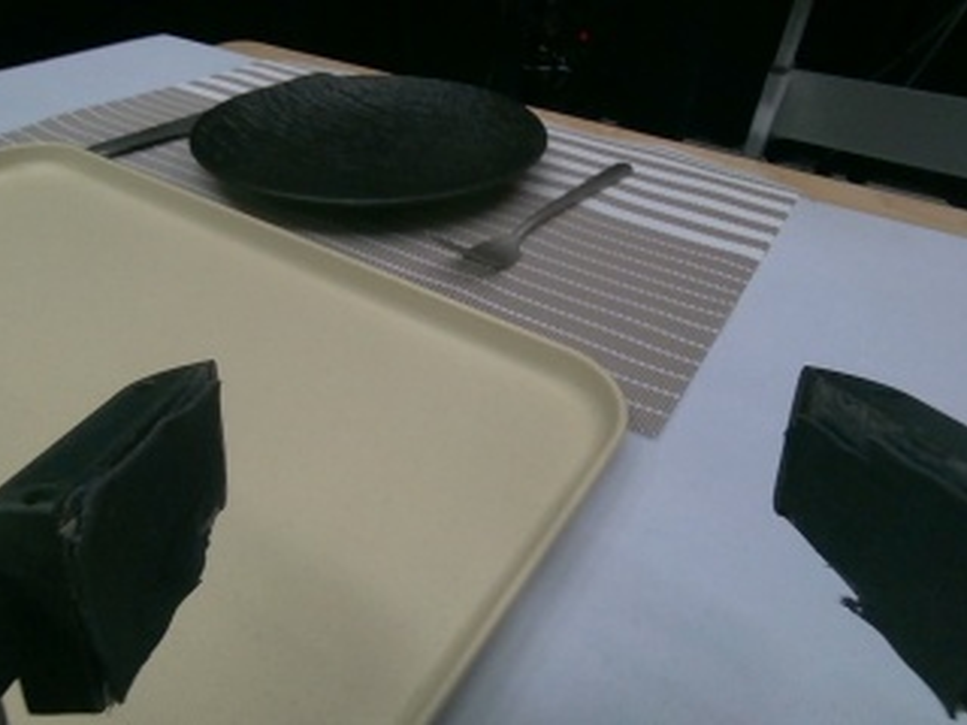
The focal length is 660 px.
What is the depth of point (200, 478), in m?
0.084
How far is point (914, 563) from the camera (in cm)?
7.0
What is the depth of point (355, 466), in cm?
21.1
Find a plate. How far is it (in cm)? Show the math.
Position in the image: (324, 140)
Endpoints: (191, 140), (545, 140)
Size in the image = 545 - 191 = 354 px
Physical size ≈ 20.2 cm
Depth = focal length × physical size / size in the image = 660 × 20.2 / 354 = 37.7 cm
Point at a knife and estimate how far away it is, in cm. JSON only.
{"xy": [173, 128], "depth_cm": 43.7}
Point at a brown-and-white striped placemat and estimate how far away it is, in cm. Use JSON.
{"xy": [624, 285], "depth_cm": 30.3}
